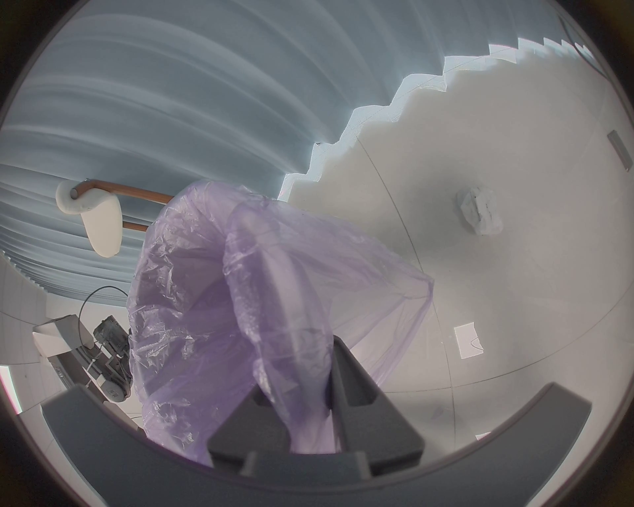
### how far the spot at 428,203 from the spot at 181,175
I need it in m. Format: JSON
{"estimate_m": 0.82}

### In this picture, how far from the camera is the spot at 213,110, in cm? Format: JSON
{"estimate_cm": 32}

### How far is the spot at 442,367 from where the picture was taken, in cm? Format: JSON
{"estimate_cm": 25}

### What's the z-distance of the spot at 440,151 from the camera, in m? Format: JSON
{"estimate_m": 0.33}

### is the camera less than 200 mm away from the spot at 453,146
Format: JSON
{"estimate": false}

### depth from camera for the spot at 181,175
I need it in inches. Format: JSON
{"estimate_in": 20}

